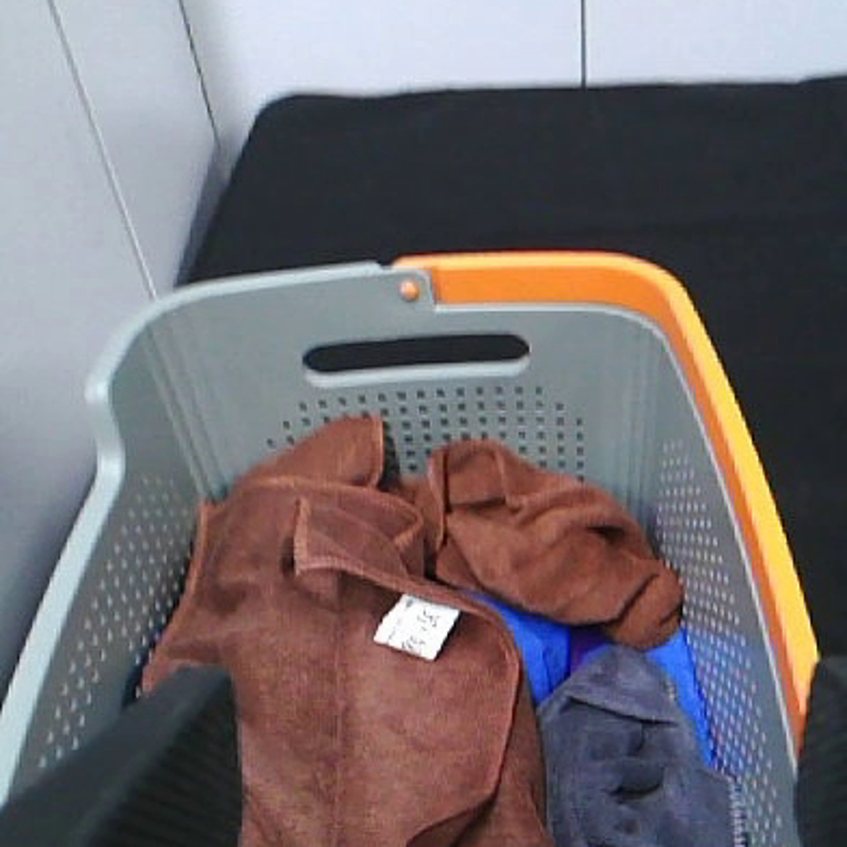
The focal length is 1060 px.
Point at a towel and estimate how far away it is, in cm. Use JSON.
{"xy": [366, 746], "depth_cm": 41.2}
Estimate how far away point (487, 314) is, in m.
0.525
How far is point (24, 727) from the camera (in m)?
0.374
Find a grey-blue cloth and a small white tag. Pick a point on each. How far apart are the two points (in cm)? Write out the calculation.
Grey-blue cloth: pixel (662, 832), depth ~ 41.2 cm
Small white tag: pixel (415, 623), depth ~ 45.5 cm
Difference across the image ~ 12.3 cm
Depth difference = 45.5 - 41.2 = 4.3 cm
Total distance = sqrt(difference across the image**2 + depth difference**2) = sqrt(12.3**2 + 4.3**2) = 13.0 cm
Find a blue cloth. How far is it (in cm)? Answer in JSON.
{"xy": [552, 642], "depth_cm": 51.3}
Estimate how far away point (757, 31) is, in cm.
112.4
